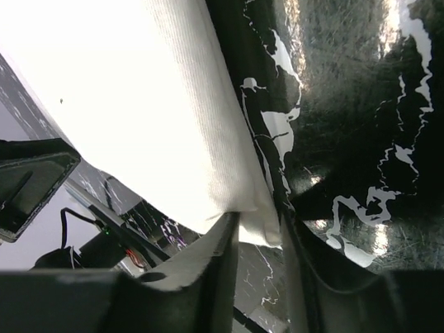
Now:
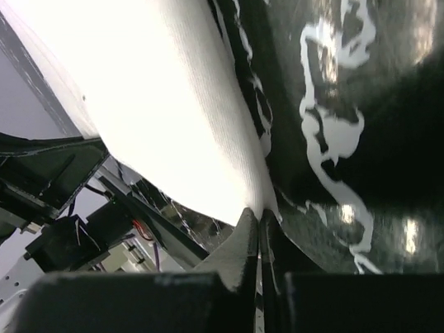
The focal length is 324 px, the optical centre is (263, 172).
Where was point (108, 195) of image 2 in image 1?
[99, 224]
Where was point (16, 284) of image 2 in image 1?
hidden
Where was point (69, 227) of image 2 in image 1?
[63, 258]
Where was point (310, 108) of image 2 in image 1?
[335, 235]
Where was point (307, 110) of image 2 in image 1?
[332, 235]
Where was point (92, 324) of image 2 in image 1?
on the gripper
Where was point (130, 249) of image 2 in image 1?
hidden
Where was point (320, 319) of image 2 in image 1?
on the gripper
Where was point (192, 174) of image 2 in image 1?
hidden
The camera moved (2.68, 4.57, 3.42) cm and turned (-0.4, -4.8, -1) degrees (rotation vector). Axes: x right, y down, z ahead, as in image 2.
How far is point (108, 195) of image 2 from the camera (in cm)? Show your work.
Match in image 1: (99, 224)
Lens distortion: small
Without the rotation = (99, 224) rotated by (0.4, 4.8, 1) degrees = (131, 217)
Disparity in x = 131 - 108 = 23 px
Pixels from centre = 131 - 263 = -132 px
Depth = (focal length · move right - pixels from centre · move ahead) / disparity = (324 · 2.68 - (-132) · 3.42) / 23 = (868.32 - (-451.44)) / 23 = 1319.76 / 23 = 57.4 cm
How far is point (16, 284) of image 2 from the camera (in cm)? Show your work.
Match in image 1: hidden, so can't triangulate
Estimated depth ≈ 46.1 cm
